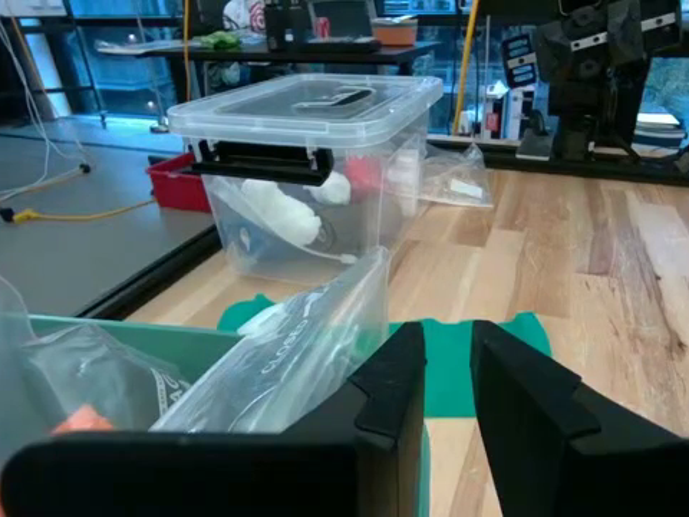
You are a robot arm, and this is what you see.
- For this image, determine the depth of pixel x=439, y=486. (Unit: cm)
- The depth is 27 cm.
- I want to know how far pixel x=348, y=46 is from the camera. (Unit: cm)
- It's roughly 223 cm from the lens.
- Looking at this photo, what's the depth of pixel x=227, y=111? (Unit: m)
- Around 0.42 m.
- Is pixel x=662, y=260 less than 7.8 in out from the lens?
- No
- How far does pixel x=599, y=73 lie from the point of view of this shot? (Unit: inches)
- 20 in.
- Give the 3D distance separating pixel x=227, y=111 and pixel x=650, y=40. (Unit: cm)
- Best guess: 44 cm.
